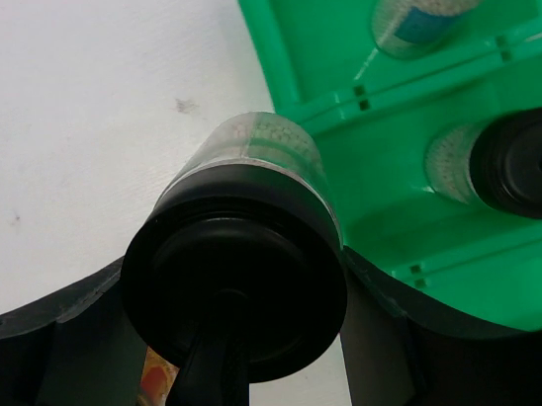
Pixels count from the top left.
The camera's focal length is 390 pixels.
distance camera to the black-capped jar at pixel column 245, row 211 (centimetres): 9.5
Euclidean the surface at column 400, row 194–the black-capped jar at pixel column 245, row 211 (centimetres): 25.4
estimated depth of the surface at column 437, row 81 (centimetres): 23.9
the surface at column 290, row 401 range from camera (centimetres): 35.2
viewer distance to the surface at column 71, row 166 (centimetres): 34.4
more distant: the surface at column 400, row 194 or the surface at column 224, row 402: surface at column 400, row 194
the surface at column 16, row 174 depth from viewpoint (centimetres): 34.9
